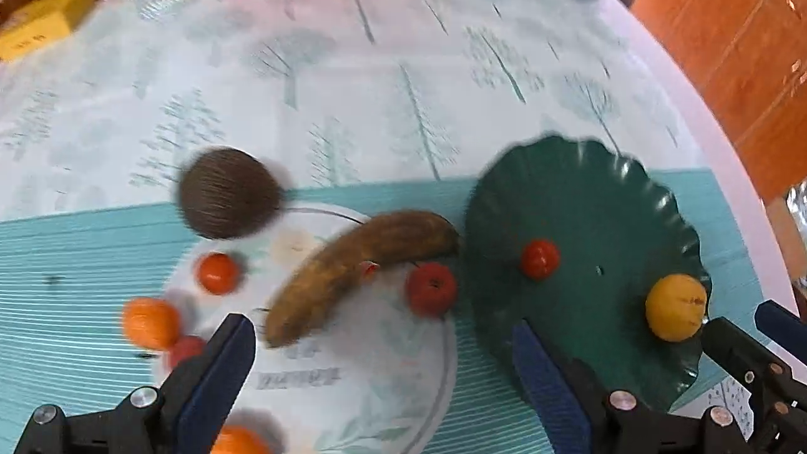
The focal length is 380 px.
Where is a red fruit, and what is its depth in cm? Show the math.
Location: (432, 288)
Endpoints: (431, 262), (431, 317)
Apparent size = 317 − 262 = 55 px
Physical size ≈ 3.4 cm
Distance from the camera = focal length × physical size ÷ apparent size = 380 × 3.4 ÷ 55 = 23.5 cm
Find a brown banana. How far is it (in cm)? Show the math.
Location: (356, 265)
Endpoints: (265, 316), (443, 218)
Apparent size = √((443 − 265)² + (316 − 218)²) = 203 px
Physical size ≈ 13.0 cm
Distance from the camera = focal length × physical size ÷ apparent size = 380 × 13.0 ÷ 203 = 24.3 cm
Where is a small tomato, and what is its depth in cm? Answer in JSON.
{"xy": [217, 273], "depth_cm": 22.5}
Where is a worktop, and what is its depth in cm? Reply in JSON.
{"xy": [68, 145], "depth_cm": 28.9}
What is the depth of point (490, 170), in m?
0.274
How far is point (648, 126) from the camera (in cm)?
36.5
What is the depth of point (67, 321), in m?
0.213
